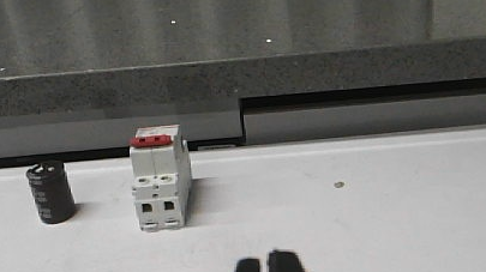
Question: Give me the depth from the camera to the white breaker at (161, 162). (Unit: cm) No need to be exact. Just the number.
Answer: 47

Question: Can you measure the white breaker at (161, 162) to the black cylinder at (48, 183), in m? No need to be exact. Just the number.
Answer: 0.10

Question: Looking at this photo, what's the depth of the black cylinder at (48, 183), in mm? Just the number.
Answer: 484

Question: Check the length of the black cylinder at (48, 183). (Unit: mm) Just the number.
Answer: 52

